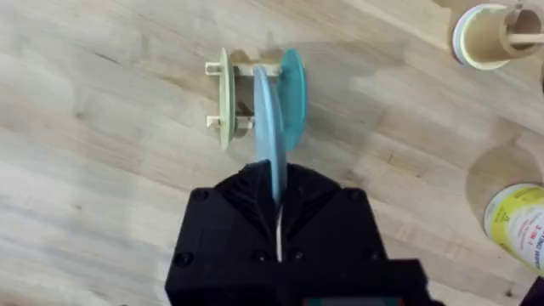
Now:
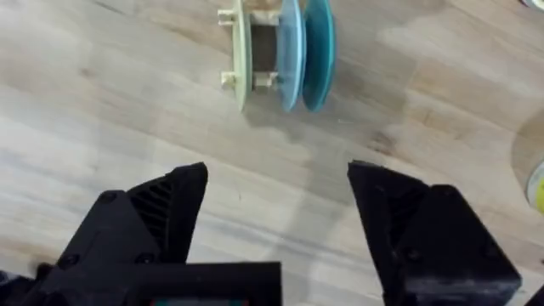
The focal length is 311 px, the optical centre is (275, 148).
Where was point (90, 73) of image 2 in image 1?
[83, 116]
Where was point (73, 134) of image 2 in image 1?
[60, 174]
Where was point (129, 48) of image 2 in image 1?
[123, 94]
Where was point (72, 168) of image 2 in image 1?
[55, 207]
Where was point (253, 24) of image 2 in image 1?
[237, 74]
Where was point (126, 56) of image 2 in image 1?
[119, 101]
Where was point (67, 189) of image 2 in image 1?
[47, 229]
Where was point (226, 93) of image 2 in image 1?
[211, 134]
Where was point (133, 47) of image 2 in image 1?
[126, 93]
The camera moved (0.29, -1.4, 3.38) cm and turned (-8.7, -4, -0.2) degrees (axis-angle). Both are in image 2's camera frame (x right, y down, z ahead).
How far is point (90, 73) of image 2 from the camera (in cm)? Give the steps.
Same point in image 1: (83, 116)
Lens distortion: small
With the camera's turn undone = (83, 116) rotated by (8.7, 4, 0.2) degrees = (107, 69)
Shift in x = 107 - 90 = 17 px
Pixels from centre = 107 - 275 = -168 px
Depth = (focal length * move right - pixels from centre * move ahead) / shift = (311 * 0.29 - (-168) * 3.38) / 17 = (90.19 - (-567.84)) / 17 = 658.03 / 17 = 38.7 cm
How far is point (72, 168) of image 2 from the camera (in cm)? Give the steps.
Same point in image 1: (55, 207)
Lens distortion: small
With the camera's turn undone = (55, 207) rotated by (8.7, 4, 0.2) degrees = (89, 157)
Shift in x = 89 - 72 = 17 px
Pixels from centre = 89 - 275 = -186 px
Depth = (focal length * move right - pixels from centre * move ahead) / shift = (311 * 0.29 - (-186) * 3.38) / 17 = (90.19 - (-628.68)) / 17 = 718.87 / 17 = 42.3 cm
